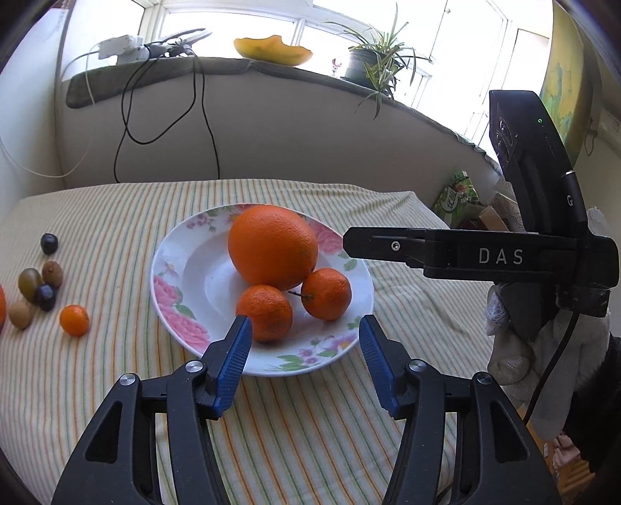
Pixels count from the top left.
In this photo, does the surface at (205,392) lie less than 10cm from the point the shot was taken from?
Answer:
yep
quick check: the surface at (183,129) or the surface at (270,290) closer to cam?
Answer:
surface at (270,290)
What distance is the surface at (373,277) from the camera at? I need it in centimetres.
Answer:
24.7
